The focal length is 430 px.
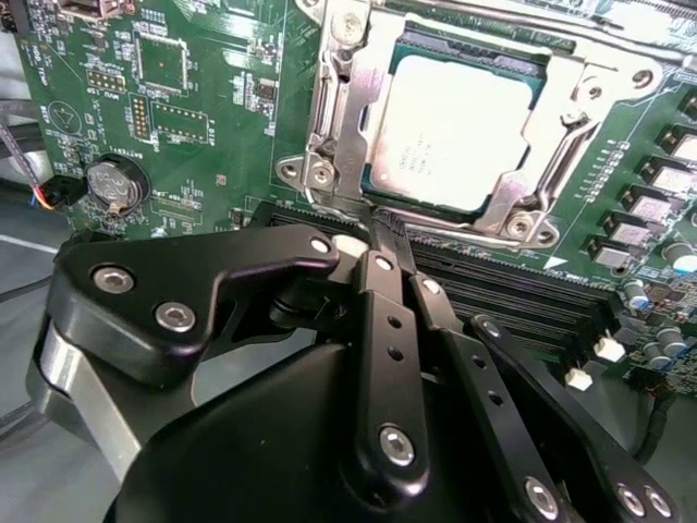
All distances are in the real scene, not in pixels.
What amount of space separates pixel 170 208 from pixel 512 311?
14.5cm

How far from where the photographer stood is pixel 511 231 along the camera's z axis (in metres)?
0.15

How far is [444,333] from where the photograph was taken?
0.332 ft

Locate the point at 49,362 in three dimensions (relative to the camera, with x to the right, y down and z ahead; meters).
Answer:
(-0.052, 0.018, 0.074)

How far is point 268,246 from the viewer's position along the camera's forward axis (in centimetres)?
10.4

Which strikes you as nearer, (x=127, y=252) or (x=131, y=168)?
(x=127, y=252)

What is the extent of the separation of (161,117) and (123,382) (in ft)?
0.36

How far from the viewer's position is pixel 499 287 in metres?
0.17

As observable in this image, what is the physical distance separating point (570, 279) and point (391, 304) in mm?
99

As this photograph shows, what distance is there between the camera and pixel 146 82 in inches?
5.59

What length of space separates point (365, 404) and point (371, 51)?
9.5cm

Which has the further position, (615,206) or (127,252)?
(615,206)

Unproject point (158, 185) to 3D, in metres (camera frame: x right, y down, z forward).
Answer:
(-0.074, -0.029, 0.168)

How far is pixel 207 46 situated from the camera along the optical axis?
13.1cm

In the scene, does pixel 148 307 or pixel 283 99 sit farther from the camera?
pixel 283 99

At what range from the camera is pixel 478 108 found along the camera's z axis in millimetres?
122

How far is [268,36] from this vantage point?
0.13 meters
